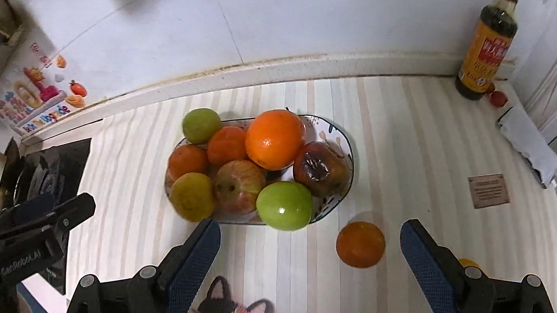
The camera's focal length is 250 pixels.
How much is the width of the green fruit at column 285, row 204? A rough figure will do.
Around 6 centimetres across.
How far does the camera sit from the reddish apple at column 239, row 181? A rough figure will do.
Depth: 26 centimetres.
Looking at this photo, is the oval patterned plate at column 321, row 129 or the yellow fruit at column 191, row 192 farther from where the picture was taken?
The oval patterned plate is further.
